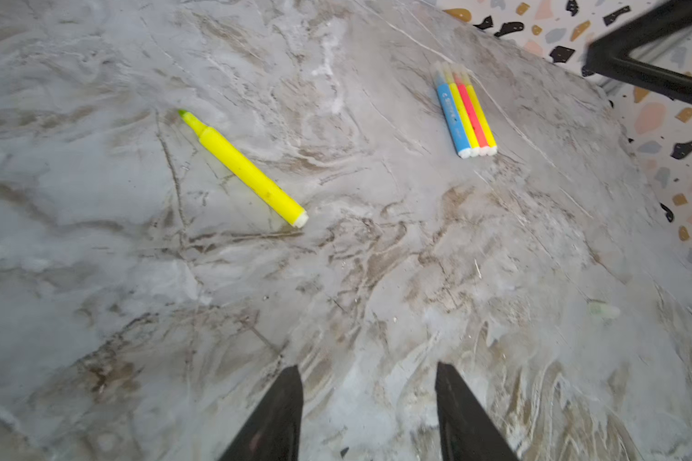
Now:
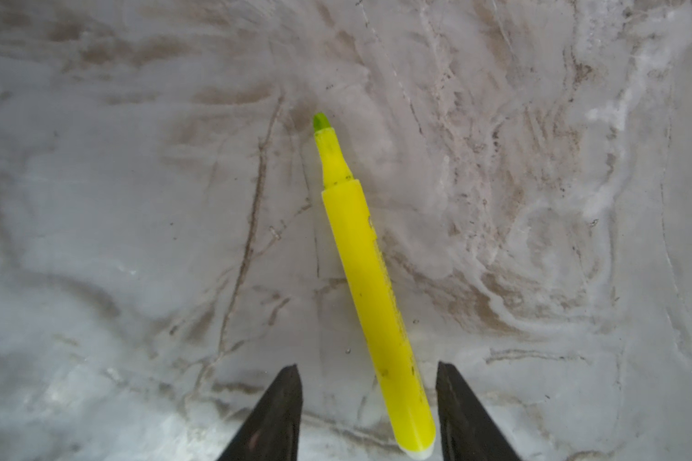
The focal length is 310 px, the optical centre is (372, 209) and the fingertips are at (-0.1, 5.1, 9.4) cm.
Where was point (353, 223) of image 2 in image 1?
[221, 145]
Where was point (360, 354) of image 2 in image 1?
[256, 202]
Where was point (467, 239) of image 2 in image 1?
[283, 139]
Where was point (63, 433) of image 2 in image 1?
[121, 288]
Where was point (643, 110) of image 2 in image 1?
[337, 63]
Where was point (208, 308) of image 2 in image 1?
[169, 209]
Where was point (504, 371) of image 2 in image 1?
[331, 185]
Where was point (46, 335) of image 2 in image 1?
[89, 249]
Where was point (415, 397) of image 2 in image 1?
[287, 197]
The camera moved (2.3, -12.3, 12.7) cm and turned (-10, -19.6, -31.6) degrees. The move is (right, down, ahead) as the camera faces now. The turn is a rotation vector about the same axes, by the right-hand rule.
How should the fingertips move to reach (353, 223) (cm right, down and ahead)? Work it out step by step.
In image 1: (221, 145)
Lens distortion: small
With the camera's turn undone = (221, 145) rotated by (10, 19.6, 31.6) degrees = (395, 53)
Parallax in y = 53 − 223 = -170 px
Pixels from centre = 53 − 209 = -156 px
Depth = (focal length × move down − pixels from centre × move ahead) / parallax = (310 × (-12.3) − (-156) × 12.7) / (-170) = (-3813 − (-1981.2)) / (-170) = -1831.8 / (-170) = 10.8 cm
Right of the camera = (x − centre x) × depth / focal length = (353 − 372) × 10.8 / 310 = -0.7 cm
Down from the camera = (y − centre y) × depth / focal length = (223 − 209) × 10.8 / 310 = 0.5 cm
Offset = (right, down, depth) − fingertips = (-0.7, 0.5, 10.8) − (-0.1, 5.1, 9.4) = (-0.6, -4.6, 1.4) cm
Between the fingers? no
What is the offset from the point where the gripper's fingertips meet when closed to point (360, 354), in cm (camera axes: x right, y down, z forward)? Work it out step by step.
In image 1: (256, 202)
Lens distortion: small
With the camera's turn undone = (256, 202) rotated by (10, 19.6, 31.6) degrees = (395, 121)
Parallax in y = 121 − 354 = -233 px
Pixels from centre = 121 − 209 = -88 px
Depth = (focal length × move down − pixels from centre × move ahead) / parallax = (310 × (-12.3) − (-88) × 12.7) / (-233) = (-3813 − (-1117.6)) / (-233) = -2695.4 / (-233) = 11.6 cm
Right of the camera ≈ -0.5 cm
Down from the camera ≈ 5.0 cm
Offset = (right, down, depth) − fingertips = (-0.5, 5.0, 11.6) − (-0.1, 5.1, 9.4) = (-0.4, -0.1, 2.2) cm
Between the fingers? no
